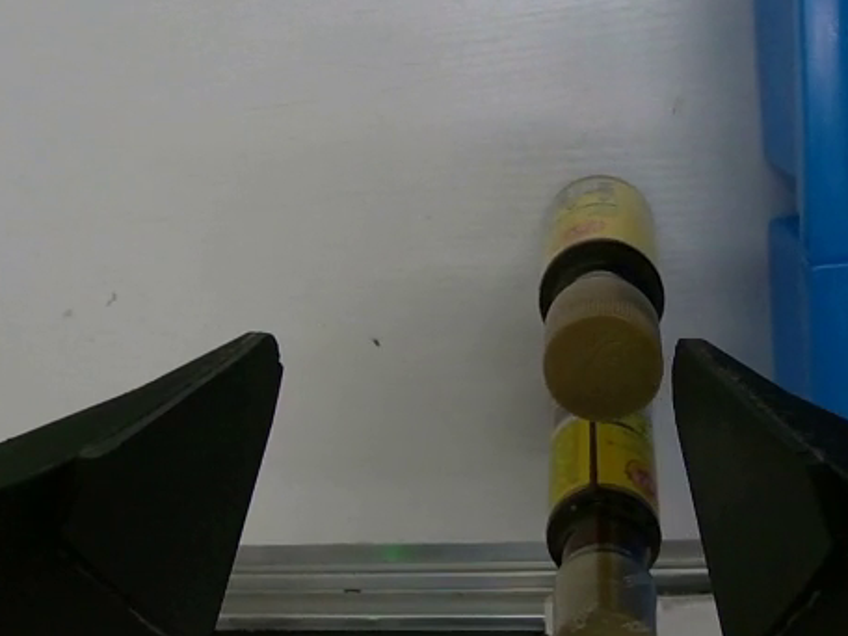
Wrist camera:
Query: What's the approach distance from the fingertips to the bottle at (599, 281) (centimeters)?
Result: The approach-axis offset between the TCP and the bottle at (599, 281) is 3.2 centimeters.
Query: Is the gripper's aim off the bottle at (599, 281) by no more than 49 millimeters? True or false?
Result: True.
